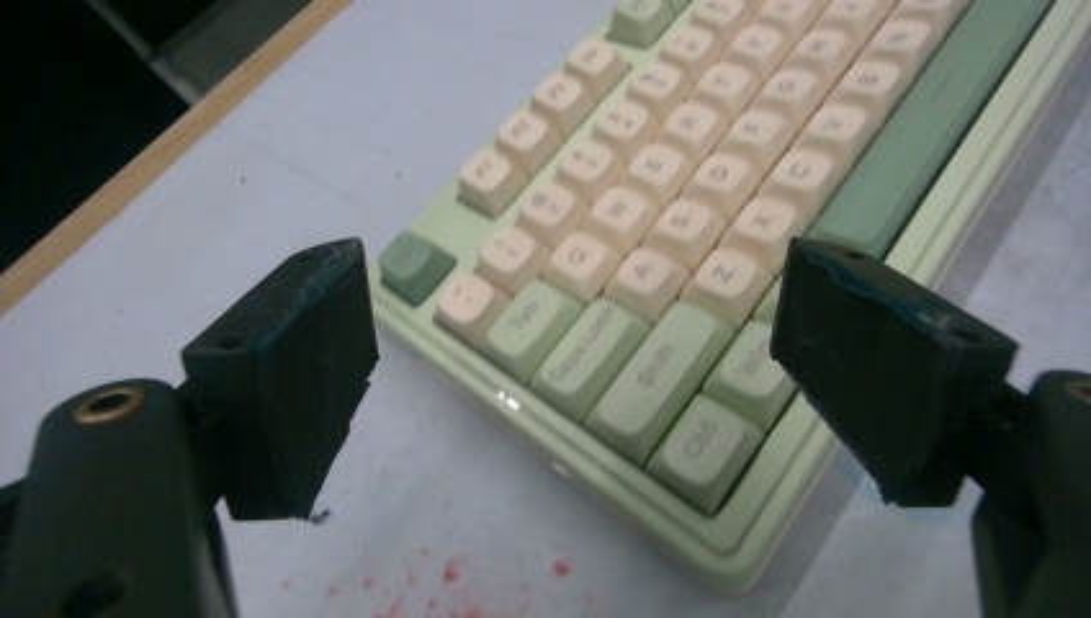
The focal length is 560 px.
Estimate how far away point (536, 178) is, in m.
0.182
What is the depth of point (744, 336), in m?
0.133
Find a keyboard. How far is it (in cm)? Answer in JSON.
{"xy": [737, 124], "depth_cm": 16.5}
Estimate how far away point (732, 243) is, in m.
0.148
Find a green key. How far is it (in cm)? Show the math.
Location: (415, 263)
Opposite edges: (393, 292), (430, 242)
Apparent size = sqrt((430 - 393)^2 + (292 - 242)^2) = 62 px
Real size ≈ 1.9 cm
Depth = focal length * real size / apparent size = 560 * 1.9 / 62 = 17.2 cm
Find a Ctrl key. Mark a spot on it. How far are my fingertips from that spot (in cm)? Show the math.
Where the fingertips would meet: pixel (570, 285), depth ≈ 10.8 cm
Ctrl key: pixel (703, 457), depth ≈ 12.2 cm
Ahead = object depth - fingertip depth = 12.2 - 10.8 = 1.4 cm
Right of the fingertips ≈ 3.0 cm
Down from the fingertips ≈ 3.7 cm
Total distance = sqrt(ahead^2 + right^2 + down^2) = sqrt(1.4^2 + 3.0^2 + 3.7^2) = 5.0 cm
